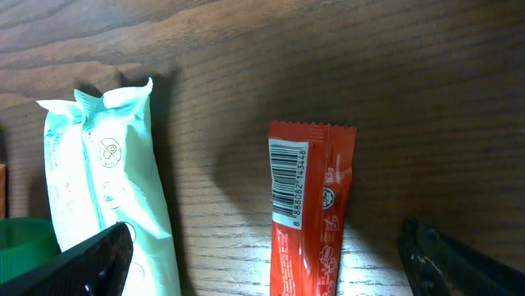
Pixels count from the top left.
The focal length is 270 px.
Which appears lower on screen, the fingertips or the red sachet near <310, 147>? the fingertips
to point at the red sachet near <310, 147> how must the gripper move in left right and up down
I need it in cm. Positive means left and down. -1.9, -2.9
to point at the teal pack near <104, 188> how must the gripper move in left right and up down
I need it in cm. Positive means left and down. +6.9, -0.5
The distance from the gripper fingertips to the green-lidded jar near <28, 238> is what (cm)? 14.7
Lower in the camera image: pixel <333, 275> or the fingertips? pixel <333, 275>
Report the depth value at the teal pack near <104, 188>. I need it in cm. 11.7
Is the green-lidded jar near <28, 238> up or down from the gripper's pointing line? down
